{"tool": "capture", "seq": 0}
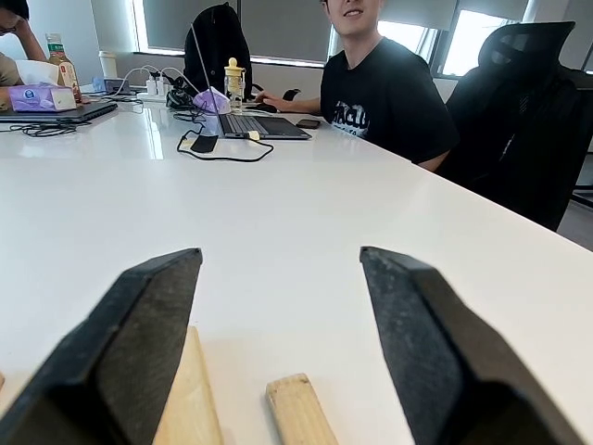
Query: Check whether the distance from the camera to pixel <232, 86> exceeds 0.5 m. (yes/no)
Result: Yes.
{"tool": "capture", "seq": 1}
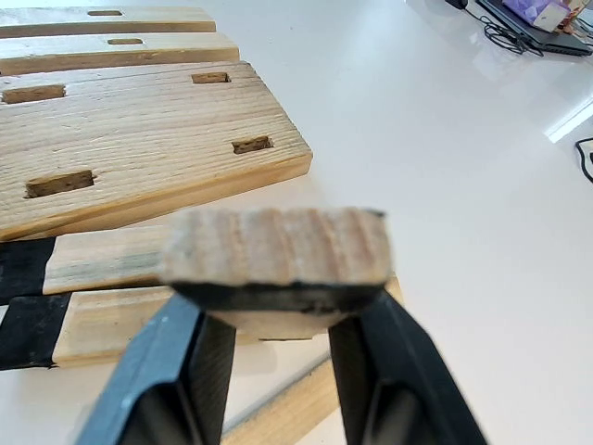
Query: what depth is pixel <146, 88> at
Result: ~0.225 m.
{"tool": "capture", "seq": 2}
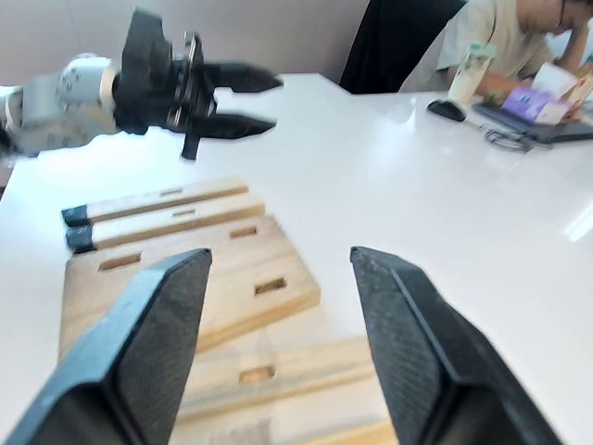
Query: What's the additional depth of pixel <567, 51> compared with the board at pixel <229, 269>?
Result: ~0.723 m.
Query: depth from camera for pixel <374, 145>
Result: ~0.618 m.
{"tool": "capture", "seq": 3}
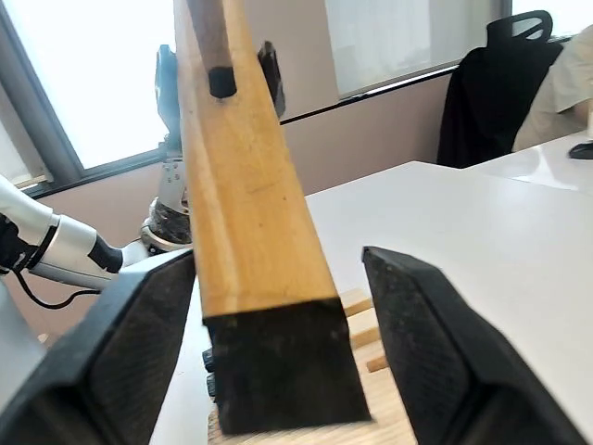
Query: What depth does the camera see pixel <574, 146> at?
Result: ~0.642 m.
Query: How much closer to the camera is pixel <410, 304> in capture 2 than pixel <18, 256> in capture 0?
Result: 0.185 m.
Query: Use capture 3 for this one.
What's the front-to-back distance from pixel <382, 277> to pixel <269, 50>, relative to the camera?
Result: ~0.083 m.
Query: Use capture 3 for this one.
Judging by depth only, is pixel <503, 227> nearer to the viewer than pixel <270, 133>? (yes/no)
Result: No.
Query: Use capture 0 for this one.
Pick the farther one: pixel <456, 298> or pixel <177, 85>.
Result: Pixel <177, 85>.
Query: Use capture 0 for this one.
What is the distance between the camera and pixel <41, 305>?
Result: ~0.203 m.
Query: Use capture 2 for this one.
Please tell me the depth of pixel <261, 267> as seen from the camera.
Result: ~0.303 m.
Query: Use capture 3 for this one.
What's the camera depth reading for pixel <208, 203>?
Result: ~0.101 m.
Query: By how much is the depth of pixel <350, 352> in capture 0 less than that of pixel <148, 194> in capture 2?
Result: 0.185 m.
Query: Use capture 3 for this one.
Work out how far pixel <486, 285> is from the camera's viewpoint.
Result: ~0.374 m.
